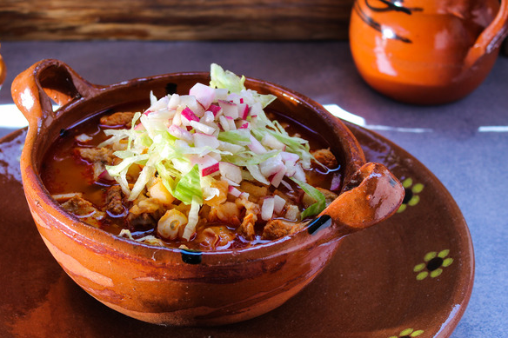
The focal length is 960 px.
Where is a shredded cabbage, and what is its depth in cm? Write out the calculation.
Pixel: (209, 143)
Edge pixels: (99, 145), (308, 145)
Apparent size = 308 − 99 = 209 px
True size ≈ 10.1 cm
Depth = focal length × true size ÷ apparent size = 960 × 10.1 ÷ 209 = 46.4 cm
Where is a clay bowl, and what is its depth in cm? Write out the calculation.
Pixel: (178, 268)
Edge pixels: (22, 171), (387, 216)
Apparent size = √((387 − 22)² + (216 − 171)²) = 368 px
True size ≈ 16.3 cm
Depth = focal length × true size ÷ apparent size = 960 × 16.3 ÷ 368 = 42.5 cm
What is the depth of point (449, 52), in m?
0.641
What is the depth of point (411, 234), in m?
0.511
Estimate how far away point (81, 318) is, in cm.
46.4
